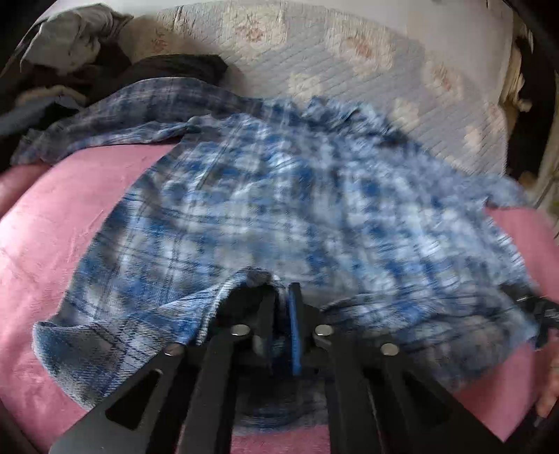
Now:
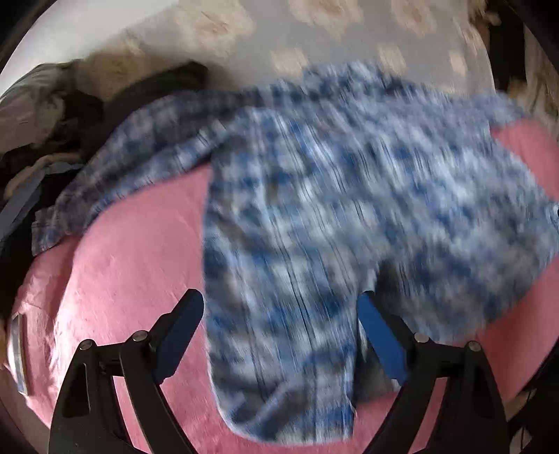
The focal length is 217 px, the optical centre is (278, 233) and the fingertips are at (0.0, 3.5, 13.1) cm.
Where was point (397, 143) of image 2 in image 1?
[370, 179]
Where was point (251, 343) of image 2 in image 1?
[101, 303]
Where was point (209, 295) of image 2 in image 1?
[95, 241]
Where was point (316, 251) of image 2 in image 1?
[214, 244]
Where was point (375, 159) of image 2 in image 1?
[336, 184]
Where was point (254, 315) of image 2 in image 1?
[119, 276]
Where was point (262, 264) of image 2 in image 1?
[153, 237]
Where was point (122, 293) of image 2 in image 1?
[44, 217]
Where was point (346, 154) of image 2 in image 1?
[304, 171]
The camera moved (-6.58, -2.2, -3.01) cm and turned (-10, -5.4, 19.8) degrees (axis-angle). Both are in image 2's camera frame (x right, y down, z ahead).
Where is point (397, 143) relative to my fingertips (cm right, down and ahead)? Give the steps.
In image 1: (370, 179)
Lens distortion: too large to triangulate
Depth ~ 25.1 cm
Right of the camera ~ 16.7 cm
Down from the camera ~ -12.6 cm
From the fingertips = (right, down, depth) - fingertips = (16.7, -12.6, 25.1) - (0.0, 3.5, 13.1) = (16.7, -16.1, 12.0) cm
Would closing now pinch that exact spot? no
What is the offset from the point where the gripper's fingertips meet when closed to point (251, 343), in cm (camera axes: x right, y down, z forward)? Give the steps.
In image 1: (101, 303)
Lens distortion: too large to triangulate
Depth ~ 14.6 cm
Right of the camera ~ -2.0 cm
Down from the camera ~ 8.3 cm
From the fingertips = (right, down, depth) - fingertips = (-2.0, 8.3, 14.6) - (0.0, 3.5, 13.1) = (-2.0, 4.8, 1.5) cm
Would closing now pinch that exact spot? no
